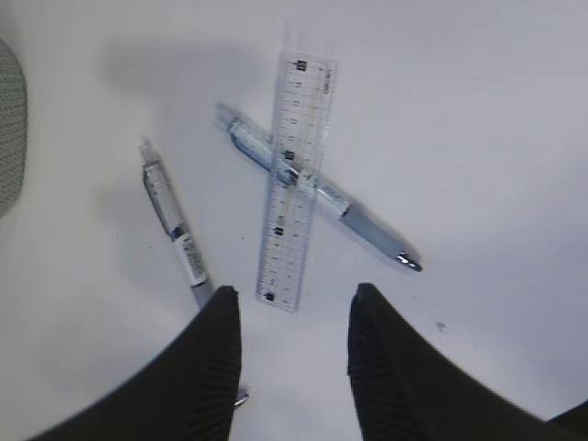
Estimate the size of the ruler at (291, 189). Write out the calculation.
Actual span ≈ 15.7 cm
Edge pixels: (276, 305), (309, 56)
Apparent span = √((309 − 276)² + (305 − 56)²) = 251 px
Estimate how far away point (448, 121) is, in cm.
24.2
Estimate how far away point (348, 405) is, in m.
0.31
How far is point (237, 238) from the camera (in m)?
0.29
